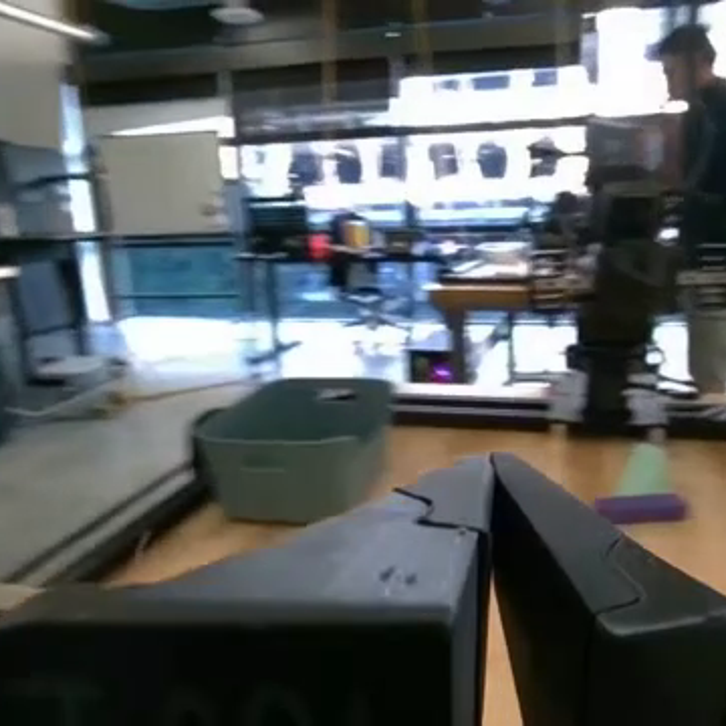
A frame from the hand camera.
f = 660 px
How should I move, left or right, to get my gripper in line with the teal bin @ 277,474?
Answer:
left
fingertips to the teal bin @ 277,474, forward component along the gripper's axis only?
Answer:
approximately 37.6 cm
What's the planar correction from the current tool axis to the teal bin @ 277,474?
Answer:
left 13.1 cm, down 20.7 cm
